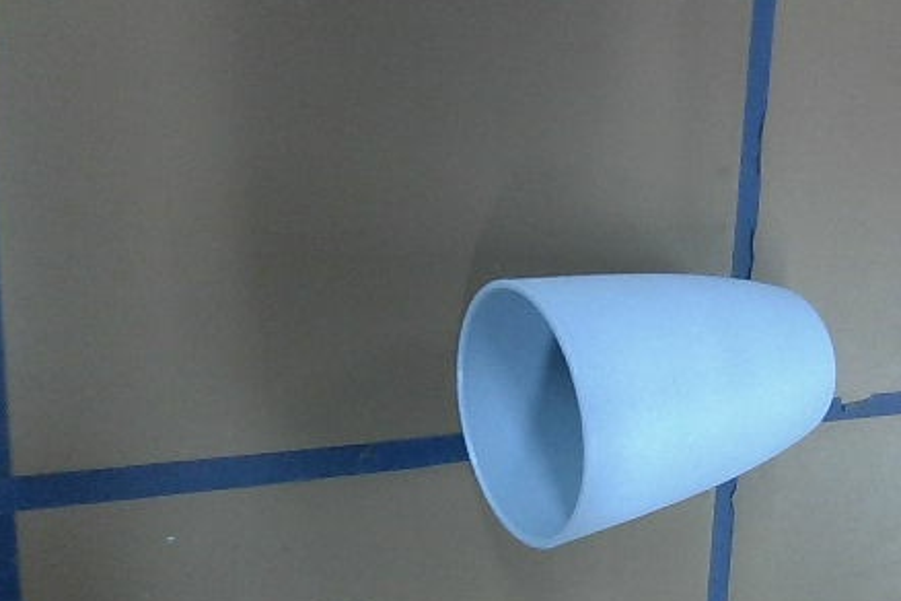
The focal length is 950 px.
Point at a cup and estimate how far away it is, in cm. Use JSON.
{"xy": [618, 394], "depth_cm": 25.0}
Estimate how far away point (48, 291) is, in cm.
25.7
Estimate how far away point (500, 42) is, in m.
0.309
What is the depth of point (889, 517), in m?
0.419
